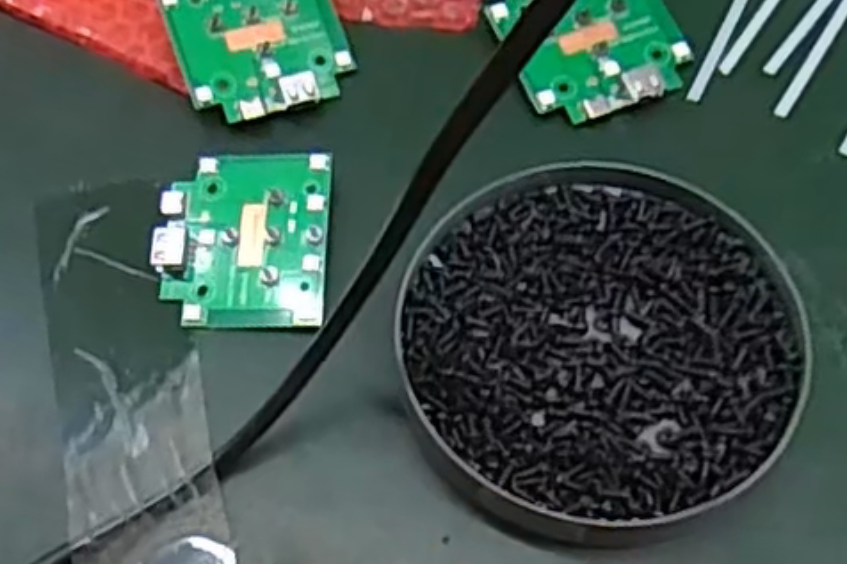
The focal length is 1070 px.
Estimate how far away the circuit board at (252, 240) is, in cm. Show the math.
Endpoints: (150, 242), (328, 242)
True size ~ 5.7 cm
Apparent size = 328 - 150 = 178 px
Distance = focal length * true size / apparent size = 1070 * 5.7 / 178 = 34.3 cm
